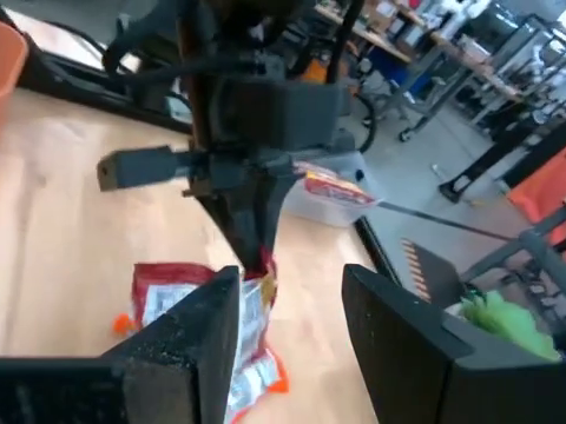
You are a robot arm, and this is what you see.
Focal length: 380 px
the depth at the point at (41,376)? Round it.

3 centimeters

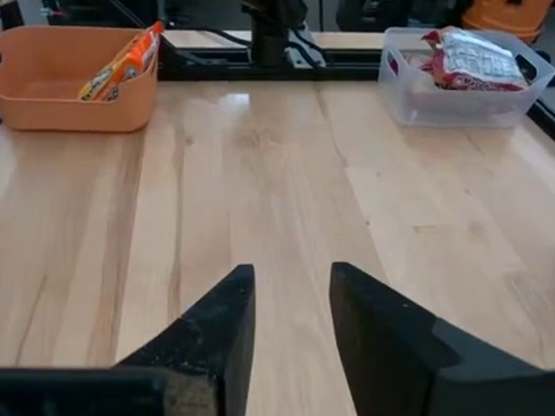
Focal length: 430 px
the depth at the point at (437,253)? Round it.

42 centimeters

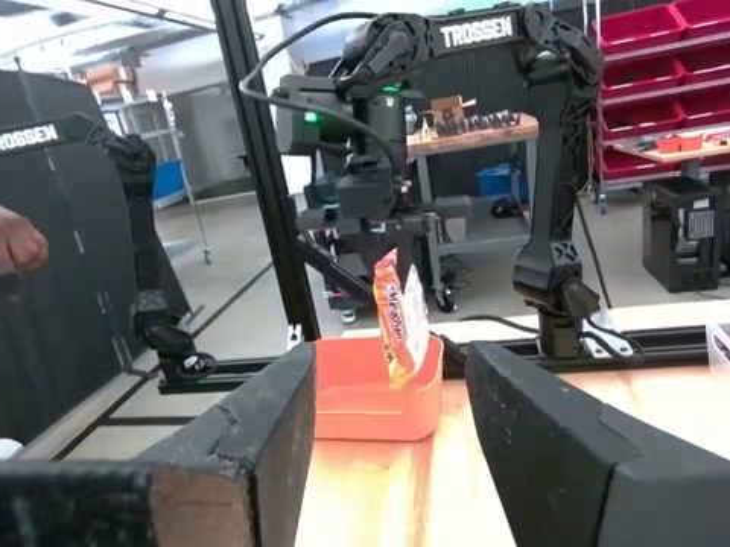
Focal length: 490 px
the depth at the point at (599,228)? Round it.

368 centimeters

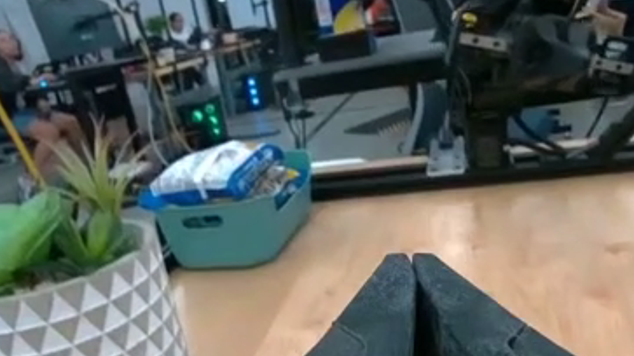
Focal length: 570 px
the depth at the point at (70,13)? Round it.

425 centimeters

